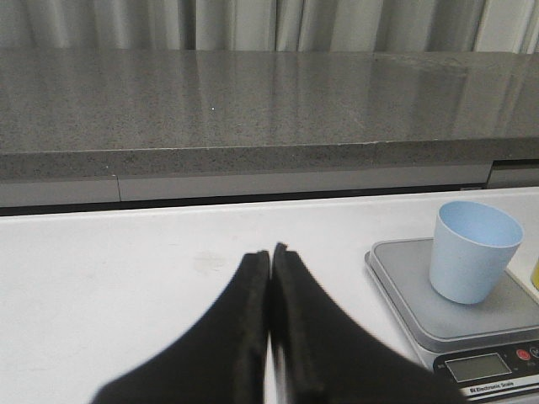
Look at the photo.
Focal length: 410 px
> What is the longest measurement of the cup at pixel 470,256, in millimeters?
I'd say 101 millimeters.
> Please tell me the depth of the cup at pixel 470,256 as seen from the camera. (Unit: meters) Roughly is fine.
About 0.38 meters.
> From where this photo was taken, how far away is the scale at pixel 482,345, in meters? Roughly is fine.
Estimated at 0.39 meters.
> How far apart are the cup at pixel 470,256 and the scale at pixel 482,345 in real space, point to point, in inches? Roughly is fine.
~3 inches
